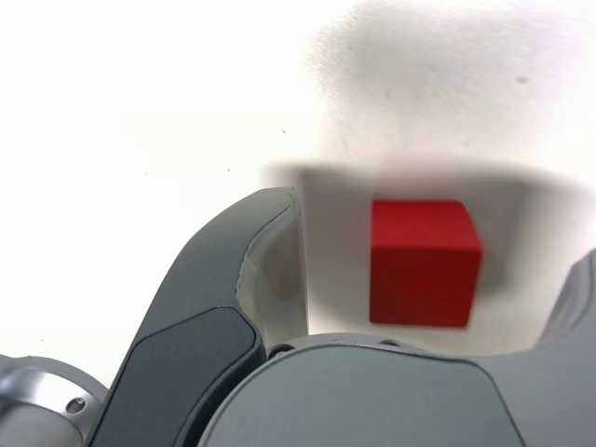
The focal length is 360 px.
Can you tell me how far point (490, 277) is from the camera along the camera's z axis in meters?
0.18

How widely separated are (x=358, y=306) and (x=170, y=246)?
0.11 meters

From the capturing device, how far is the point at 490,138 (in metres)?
0.14

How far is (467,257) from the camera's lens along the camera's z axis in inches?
4.99

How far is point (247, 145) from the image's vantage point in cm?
16.3

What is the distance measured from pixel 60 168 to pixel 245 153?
10.2 cm

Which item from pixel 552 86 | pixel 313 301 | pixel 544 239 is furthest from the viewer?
pixel 313 301

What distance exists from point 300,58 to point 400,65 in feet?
0.13

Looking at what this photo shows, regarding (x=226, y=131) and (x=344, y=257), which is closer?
(x=226, y=131)

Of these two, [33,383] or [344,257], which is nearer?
[344,257]

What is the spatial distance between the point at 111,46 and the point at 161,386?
14.7cm

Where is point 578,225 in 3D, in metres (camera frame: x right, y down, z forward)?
(0.122, 0.001, 0.155)

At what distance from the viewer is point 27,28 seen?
0.15 metres

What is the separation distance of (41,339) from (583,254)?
1.125ft

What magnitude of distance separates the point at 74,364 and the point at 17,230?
4.82 inches

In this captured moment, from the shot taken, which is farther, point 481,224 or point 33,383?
point 33,383

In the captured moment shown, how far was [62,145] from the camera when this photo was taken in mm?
180

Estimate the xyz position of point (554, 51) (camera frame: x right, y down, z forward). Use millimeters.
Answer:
(90, -60, 126)

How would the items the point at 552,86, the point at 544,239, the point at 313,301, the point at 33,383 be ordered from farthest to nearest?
the point at 33,383
the point at 313,301
the point at 544,239
the point at 552,86

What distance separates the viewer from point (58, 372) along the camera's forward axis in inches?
10.73

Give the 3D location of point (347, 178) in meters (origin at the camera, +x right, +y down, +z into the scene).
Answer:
(0.023, -0.020, 0.163)

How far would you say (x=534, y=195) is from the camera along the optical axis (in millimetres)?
152

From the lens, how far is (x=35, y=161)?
0.616 ft
